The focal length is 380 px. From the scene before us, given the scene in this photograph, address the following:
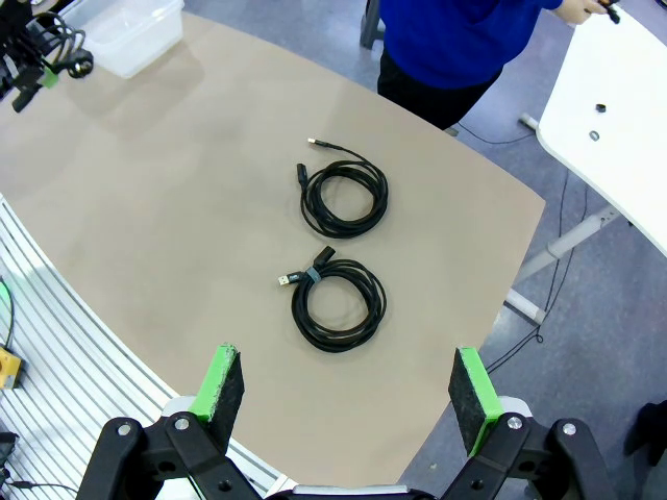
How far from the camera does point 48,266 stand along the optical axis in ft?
2.124

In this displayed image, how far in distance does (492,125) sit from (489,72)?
125.9cm

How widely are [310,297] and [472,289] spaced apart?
0.243 meters

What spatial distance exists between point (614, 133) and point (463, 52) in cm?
45.0

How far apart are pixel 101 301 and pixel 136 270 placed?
0.076 meters

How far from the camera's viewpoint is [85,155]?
58.2cm

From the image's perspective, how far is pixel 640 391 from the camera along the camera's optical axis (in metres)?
1.350

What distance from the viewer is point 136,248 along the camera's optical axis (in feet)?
1.740

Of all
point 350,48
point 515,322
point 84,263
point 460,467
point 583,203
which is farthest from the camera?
point 350,48

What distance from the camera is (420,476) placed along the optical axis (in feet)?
4.151

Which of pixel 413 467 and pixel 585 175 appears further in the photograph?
pixel 413 467

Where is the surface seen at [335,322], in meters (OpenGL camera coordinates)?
(0.001, -0.086, -0.513)

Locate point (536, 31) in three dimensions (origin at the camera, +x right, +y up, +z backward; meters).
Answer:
(1.510, 1.704, -2.157)

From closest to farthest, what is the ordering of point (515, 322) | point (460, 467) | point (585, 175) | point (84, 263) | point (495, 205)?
point (84, 263) → point (495, 205) → point (585, 175) → point (460, 467) → point (515, 322)

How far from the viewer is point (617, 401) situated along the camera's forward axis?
4.384ft

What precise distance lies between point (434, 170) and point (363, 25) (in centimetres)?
167.5

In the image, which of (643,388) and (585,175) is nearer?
(585,175)

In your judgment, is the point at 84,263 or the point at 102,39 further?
the point at 102,39

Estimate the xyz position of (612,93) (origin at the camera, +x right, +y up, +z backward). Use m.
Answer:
(0.763, 0.457, -0.756)

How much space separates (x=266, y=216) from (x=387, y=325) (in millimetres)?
240

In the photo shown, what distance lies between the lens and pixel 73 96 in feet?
2.074

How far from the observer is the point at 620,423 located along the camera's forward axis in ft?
4.268

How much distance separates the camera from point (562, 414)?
4.336ft
